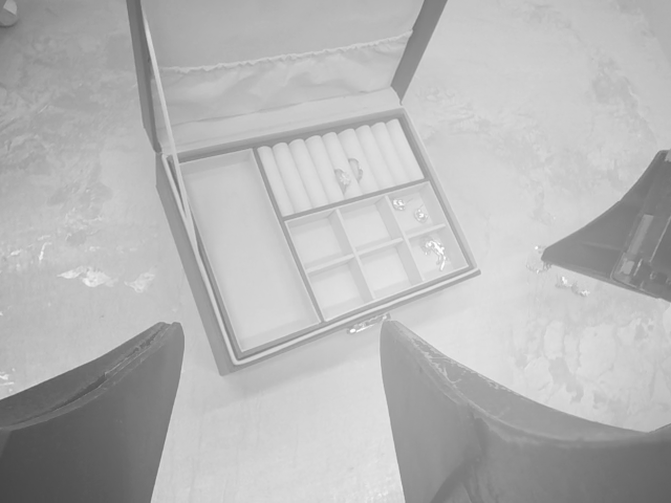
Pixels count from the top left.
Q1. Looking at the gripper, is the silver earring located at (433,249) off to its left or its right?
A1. right

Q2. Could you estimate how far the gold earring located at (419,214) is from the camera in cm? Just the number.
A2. 40.3

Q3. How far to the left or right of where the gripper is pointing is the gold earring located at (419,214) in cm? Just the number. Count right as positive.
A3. 11.1

